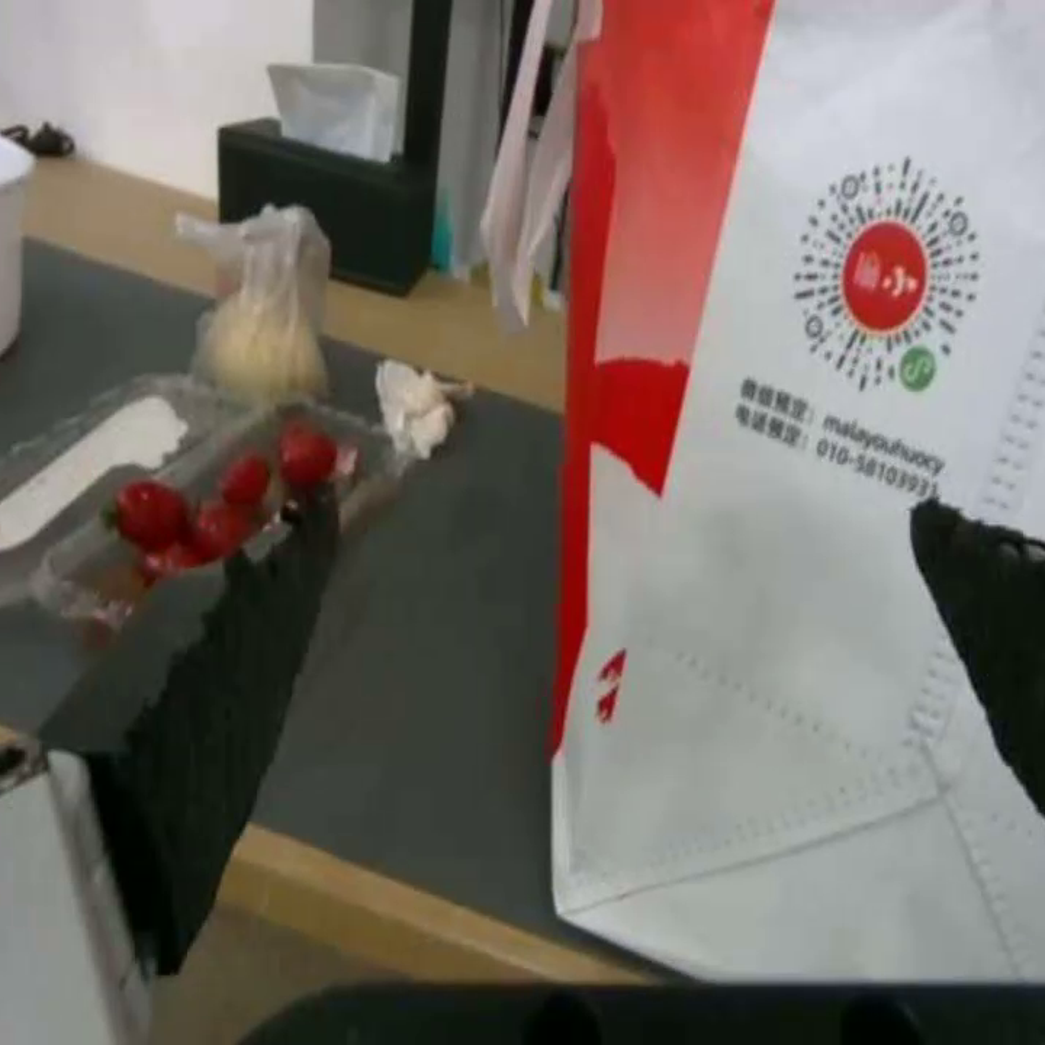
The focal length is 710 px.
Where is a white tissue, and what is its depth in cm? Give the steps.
Position in the image: (418, 411)
Edges: (379, 400), (452, 424)
Size in the image = √((452 − 379)² + (424 − 400)²) = 77 px
True size ≈ 5.5 cm
Depth = focal length × true size ÷ size in the image = 710 × 5.5 ÷ 77 = 50.7 cm
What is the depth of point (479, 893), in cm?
27.5
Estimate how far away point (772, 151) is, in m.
0.189
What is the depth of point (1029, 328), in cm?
18.1
